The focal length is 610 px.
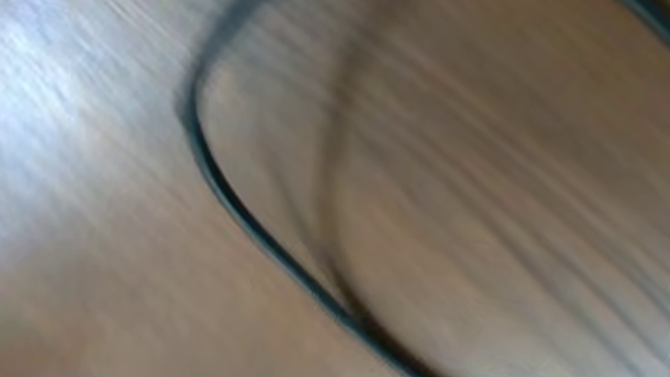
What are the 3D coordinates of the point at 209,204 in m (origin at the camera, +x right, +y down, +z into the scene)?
(-0.046, 0.006, 0.238)

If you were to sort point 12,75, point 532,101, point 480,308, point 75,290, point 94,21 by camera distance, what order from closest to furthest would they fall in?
point 532,101 → point 480,308 → point 94,21 → point 12,75 → point 75,290

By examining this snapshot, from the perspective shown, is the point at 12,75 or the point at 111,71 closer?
the point at 111,71

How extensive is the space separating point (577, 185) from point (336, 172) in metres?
0.081

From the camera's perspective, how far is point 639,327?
18.2 cm

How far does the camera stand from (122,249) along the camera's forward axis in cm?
26.3

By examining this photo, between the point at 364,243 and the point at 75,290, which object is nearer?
the point at 364,243

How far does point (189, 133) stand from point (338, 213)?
6.4 cm

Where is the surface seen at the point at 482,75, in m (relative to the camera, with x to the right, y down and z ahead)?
(0.046, -0.035, 0.183)

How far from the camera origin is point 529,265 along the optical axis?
19.2 centimetres

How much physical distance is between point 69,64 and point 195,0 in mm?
62

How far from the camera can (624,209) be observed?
0.175m

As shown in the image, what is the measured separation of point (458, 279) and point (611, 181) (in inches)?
2.39

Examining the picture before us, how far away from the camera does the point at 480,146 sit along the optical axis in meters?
0.189

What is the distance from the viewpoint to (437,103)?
0.626ft

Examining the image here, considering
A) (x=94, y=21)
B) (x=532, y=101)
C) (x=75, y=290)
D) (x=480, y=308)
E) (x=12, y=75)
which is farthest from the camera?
(x=75, y=290)

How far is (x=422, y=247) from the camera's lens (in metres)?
0.206

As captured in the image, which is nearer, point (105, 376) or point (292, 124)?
point (292, 124)

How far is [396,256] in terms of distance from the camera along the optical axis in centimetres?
21.1

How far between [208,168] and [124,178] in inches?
1.56

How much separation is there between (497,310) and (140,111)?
0.150 metres

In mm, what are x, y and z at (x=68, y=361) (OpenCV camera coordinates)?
(-122, 80, 297)

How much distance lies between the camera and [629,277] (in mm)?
179
